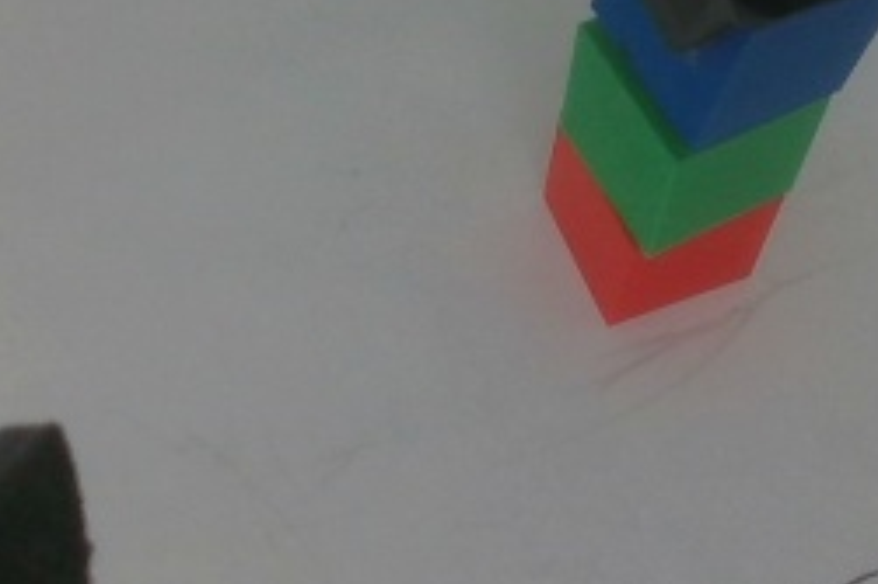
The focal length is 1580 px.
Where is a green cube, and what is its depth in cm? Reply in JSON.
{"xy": [676, 187], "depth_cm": 40.9}
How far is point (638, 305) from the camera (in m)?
0.486
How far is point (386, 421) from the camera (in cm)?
47.1
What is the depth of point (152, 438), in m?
0.464
